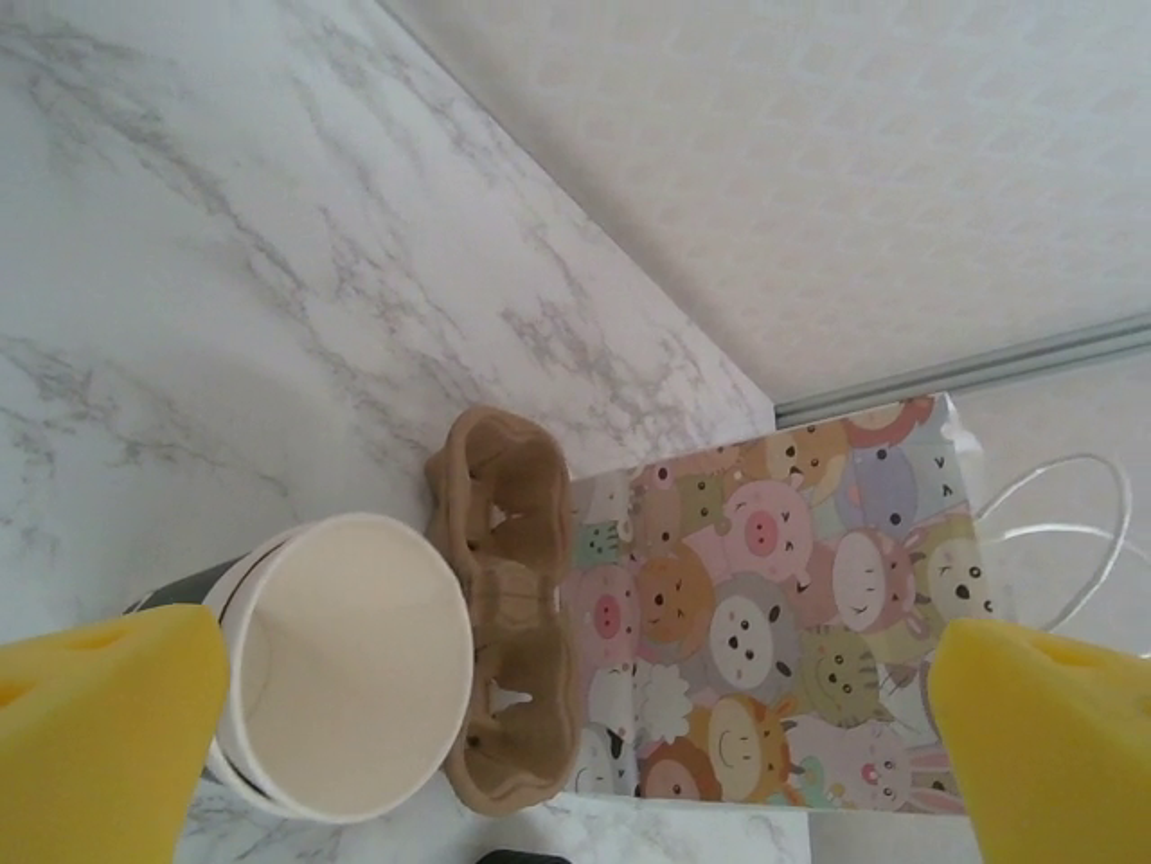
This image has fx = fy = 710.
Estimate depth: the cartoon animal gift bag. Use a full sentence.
Measured from the camera, the cartoon animal gift bag is 40.0 centimetres away.
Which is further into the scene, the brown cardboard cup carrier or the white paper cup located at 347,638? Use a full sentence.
Between the brown cardboard cup carrier and the white paper cup located at 347,638, the greater distance from the camera belongs to the brown cardboard cup carrier.
